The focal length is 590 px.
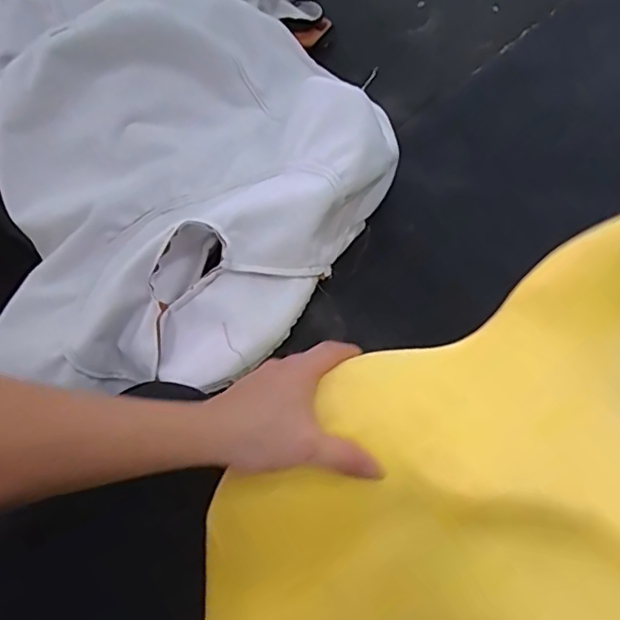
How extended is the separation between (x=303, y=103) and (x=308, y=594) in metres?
0.560

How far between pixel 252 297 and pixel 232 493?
8.89 inches

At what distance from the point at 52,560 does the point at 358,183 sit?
0.471m

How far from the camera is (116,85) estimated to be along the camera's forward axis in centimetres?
79.5

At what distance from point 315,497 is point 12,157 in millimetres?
625

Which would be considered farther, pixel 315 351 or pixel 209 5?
pixel 209 5

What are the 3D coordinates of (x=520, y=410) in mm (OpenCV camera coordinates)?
(180, 86, 505)

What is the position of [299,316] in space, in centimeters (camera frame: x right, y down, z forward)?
(-1.2, 0.8, 65.9)

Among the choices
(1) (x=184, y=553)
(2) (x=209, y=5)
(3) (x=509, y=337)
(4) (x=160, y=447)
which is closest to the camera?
(4) (x=160, y=447)

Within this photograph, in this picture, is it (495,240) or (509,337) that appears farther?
(495,240)

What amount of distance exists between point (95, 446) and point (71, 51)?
1.931 ft

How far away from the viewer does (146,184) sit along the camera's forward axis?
787mm

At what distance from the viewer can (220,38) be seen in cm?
85.8

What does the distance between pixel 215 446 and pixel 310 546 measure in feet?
0.500

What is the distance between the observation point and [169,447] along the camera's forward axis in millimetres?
399

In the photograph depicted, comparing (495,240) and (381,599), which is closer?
(381,599)

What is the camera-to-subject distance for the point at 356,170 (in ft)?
2.192

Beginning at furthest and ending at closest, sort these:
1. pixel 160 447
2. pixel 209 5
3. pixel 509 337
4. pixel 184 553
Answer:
pixel 209 5 > pixel 509 337 > pixel 184 553 > pixel 160 447

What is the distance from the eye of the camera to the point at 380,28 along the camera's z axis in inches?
40.26

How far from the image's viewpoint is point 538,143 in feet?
2.874

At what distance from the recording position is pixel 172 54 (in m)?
0.832

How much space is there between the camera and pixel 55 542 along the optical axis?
0.436 metres

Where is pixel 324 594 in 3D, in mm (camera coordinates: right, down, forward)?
(12, 236, 491)
